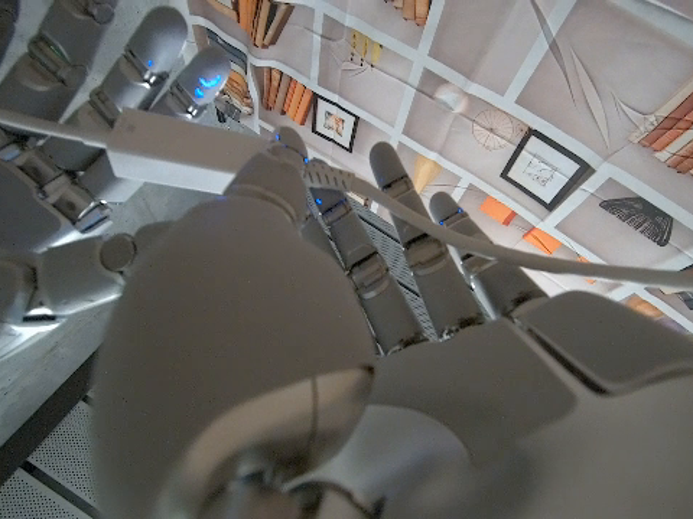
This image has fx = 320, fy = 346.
Tell me the distance from the viewpoint to the spot at pixel x=565, y=247. -> 56.6 cm
Give me the range from the camera to the spot at pixel x=147, y=198. -> 104.8 cm
The spot at pixel x=663, y=153 vs the spot at pixel x=312, y=130, which is nearer the lens? -> the spot at pixel x=663, y=153
From the camera, how far is the spot at pixel x=420, y=48? -> 49.5 cm
